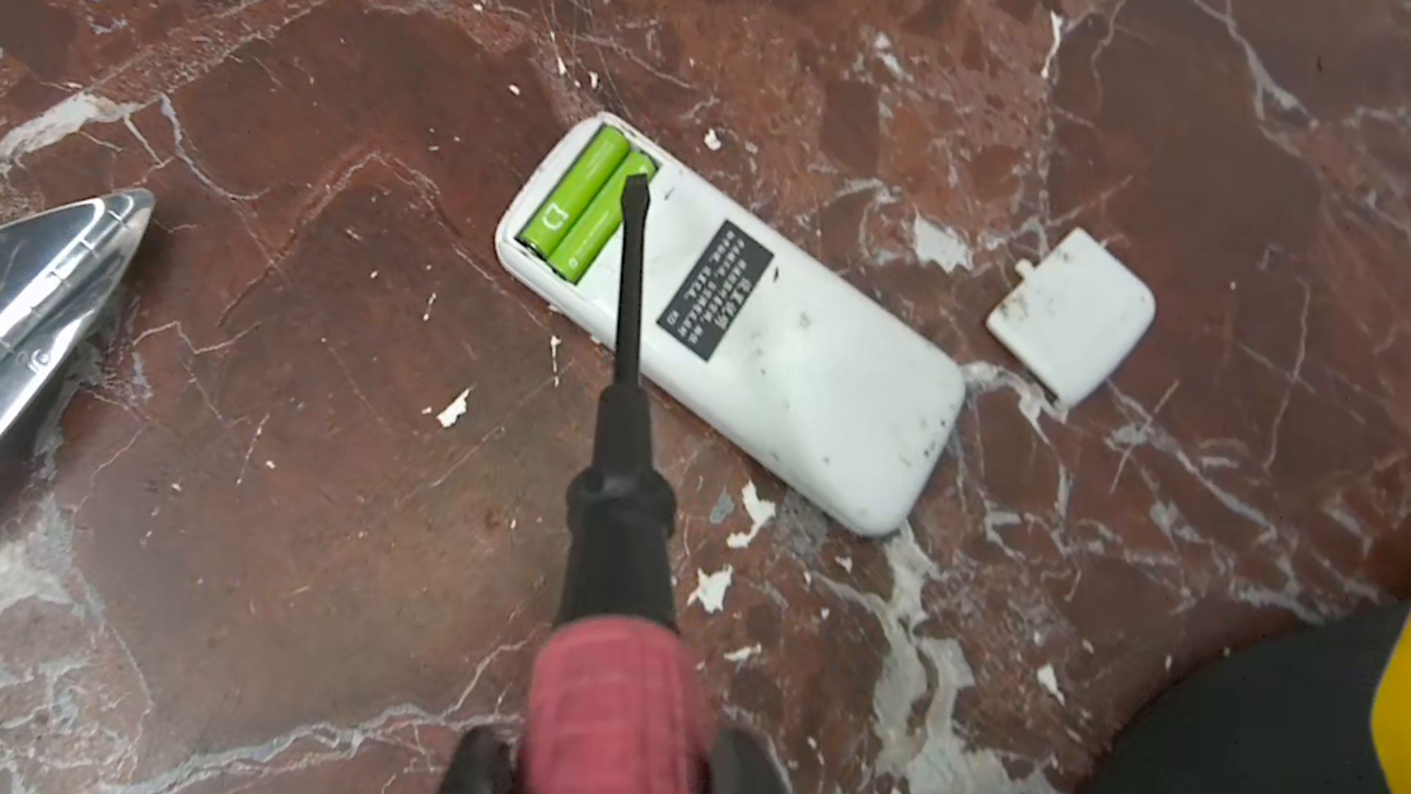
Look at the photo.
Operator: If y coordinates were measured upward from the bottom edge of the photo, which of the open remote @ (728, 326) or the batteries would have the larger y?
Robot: the batteries
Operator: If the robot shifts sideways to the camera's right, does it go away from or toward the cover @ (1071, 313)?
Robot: toward
